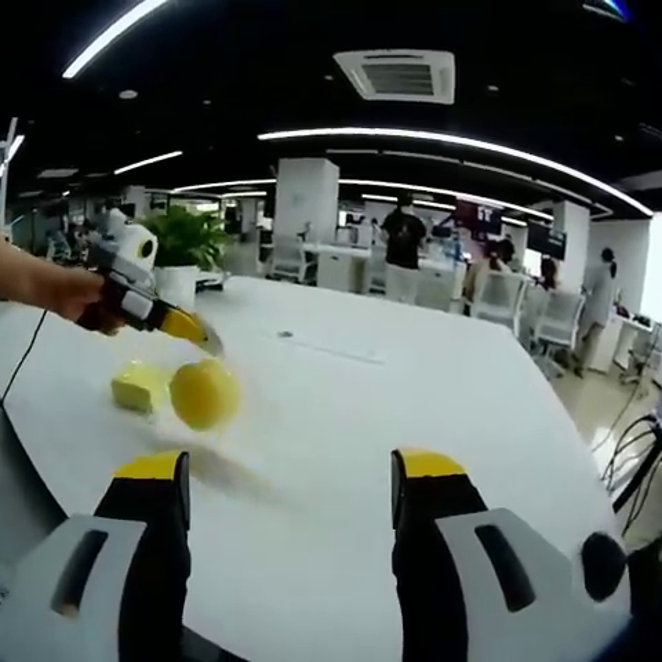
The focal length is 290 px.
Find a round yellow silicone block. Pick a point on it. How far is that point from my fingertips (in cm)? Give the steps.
Where the fingertips would meet: pixel (313, 445), depth ≈ 12.8 cm
Round yellow silicone block: pixel (206, 393), depth ≈ 28.1 cm
Forward = object depth - fingertip depth = 28.1 - 12.8 = 15.3 cm
Right of the fingertips ≈ -9.5 cm
Down from the fingertips ≈ 1.3 cm
Straight-line distance = √(forward² + right² + down²) = √(15.3² + (-9.5)² + 1.3²) = 18.1 cm
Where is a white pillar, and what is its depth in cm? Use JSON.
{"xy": [306, 203], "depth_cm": 540.7}
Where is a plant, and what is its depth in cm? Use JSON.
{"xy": [191, 237], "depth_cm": 85.0}
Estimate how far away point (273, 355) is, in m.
0.61
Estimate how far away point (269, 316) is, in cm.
84.9
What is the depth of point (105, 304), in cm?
29.4
